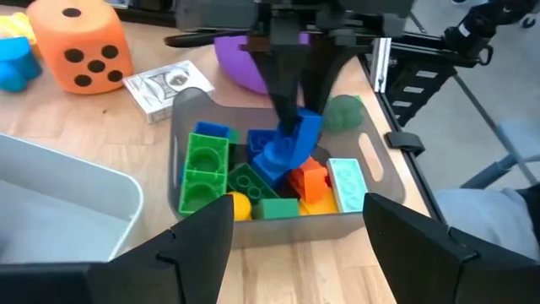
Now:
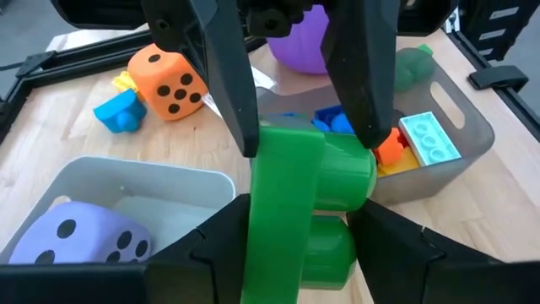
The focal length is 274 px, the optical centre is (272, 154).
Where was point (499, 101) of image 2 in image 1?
[403, 162]
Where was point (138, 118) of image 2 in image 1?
[26, 78]
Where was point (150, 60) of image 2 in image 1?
[65, 13]
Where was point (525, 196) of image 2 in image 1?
hidden
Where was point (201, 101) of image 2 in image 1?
[121, 82]
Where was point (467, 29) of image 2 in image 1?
[388, 93]
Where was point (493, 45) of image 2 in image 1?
[400, 112]
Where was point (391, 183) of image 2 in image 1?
[309, 222]
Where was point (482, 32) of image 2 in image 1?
[396, 99]
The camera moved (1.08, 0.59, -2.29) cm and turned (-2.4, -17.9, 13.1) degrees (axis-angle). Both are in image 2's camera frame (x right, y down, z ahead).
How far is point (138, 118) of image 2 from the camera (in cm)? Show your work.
Same point in image 1: (26, 78)
Lens distortion: small
Without the rotation = (26, 78) rotated by (2.4, 17.9, -13.1) degrees = (139, 120)
Parallax in y = 120 - 118 = 2 px, too small to triangulate
Depth by eye ≈ 40.6 cm
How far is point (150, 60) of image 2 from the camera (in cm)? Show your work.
Same point in image 1: (65, 13)
Lens distortion: small
Without the rotation = (65, 13) rotated by (2.4, 17.9, -13.1) degrees = (152, 58)
Parallax in x = 152 - 150 = 2 px, too small to triangulate
Depth by eye ≈ 35.5 cm
